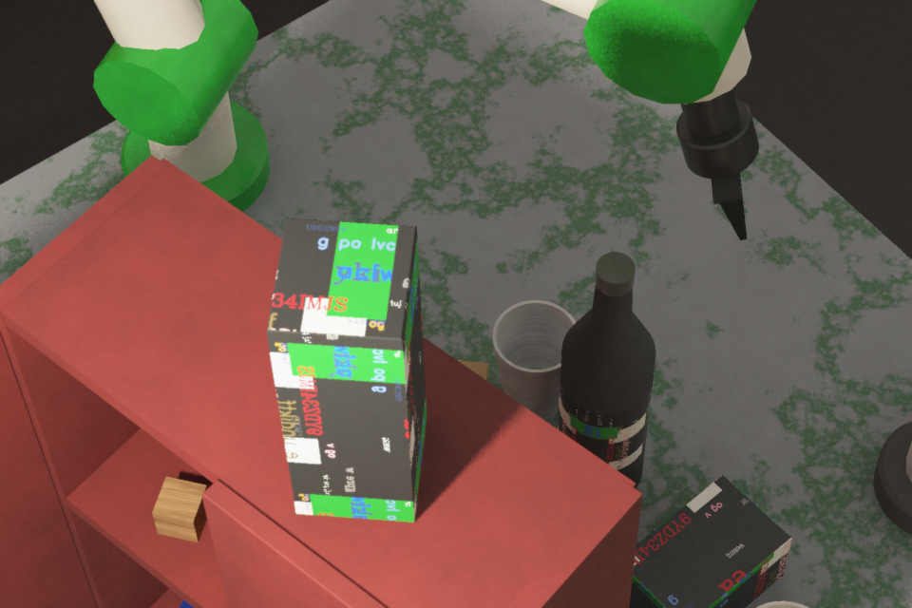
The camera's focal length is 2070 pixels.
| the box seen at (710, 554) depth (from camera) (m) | 1.7 |
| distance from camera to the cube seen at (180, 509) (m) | 1.5 |
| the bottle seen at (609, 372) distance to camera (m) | 1.6 |
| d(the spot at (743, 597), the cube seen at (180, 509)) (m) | 0.5 |
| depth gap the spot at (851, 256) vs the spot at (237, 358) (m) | 0.7 |
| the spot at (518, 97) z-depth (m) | 2.1 |
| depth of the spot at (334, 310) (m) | 1.1 |
